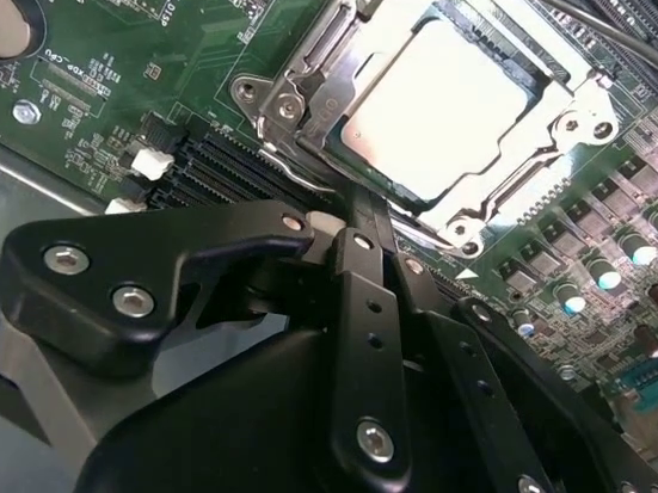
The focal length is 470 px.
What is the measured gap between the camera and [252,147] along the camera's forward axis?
6.02 inches

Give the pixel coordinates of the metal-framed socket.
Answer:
(300, 82)

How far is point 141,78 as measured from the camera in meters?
0.14

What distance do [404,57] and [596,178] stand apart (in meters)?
0.08

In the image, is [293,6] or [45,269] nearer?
[45,269]

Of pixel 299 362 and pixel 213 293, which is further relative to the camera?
pixel 213 293

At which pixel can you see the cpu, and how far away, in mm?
(438,106), 136 mm

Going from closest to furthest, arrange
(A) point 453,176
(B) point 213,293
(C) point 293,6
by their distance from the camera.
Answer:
1. (B) point 213,293
2. (C) point 293,6
3. (A) point 453,176

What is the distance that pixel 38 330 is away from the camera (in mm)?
68

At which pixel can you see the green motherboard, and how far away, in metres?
[98,82], 0.141 metres

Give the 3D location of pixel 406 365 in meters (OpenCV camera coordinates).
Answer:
(0.015, 0.024, 0.094)

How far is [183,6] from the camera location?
0.13 meters

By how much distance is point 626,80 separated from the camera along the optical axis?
0.453 ft

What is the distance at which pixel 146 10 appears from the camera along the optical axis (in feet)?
0.42

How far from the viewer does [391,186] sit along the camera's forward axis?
0.15m

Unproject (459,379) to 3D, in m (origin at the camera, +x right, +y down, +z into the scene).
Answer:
(0.023, 0.023, 0.084)

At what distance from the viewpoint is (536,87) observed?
0.444 ft

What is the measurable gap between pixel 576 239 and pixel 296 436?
0.13m

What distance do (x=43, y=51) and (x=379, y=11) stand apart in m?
0.10

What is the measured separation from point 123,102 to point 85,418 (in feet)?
0.36
